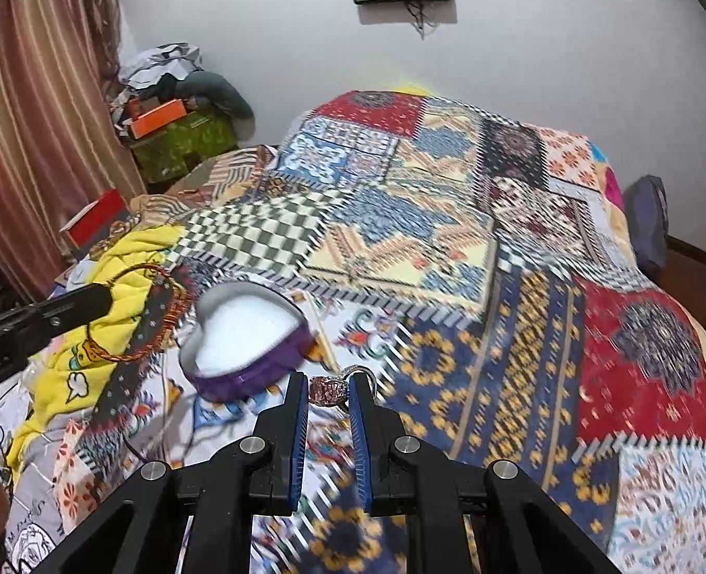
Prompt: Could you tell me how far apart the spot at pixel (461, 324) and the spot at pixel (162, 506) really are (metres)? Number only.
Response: 0.224

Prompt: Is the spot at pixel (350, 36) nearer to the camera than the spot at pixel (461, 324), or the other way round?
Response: spot at pixel (461, 324)

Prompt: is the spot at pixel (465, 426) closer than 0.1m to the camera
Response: no

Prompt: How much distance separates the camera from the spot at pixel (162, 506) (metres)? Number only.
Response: 0.049

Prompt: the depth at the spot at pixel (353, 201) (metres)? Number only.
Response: 0.356

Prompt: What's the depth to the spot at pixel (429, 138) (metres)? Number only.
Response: 0.608

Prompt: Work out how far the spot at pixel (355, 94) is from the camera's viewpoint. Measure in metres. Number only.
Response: 0.697

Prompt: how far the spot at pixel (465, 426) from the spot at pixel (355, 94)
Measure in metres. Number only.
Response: 0.764

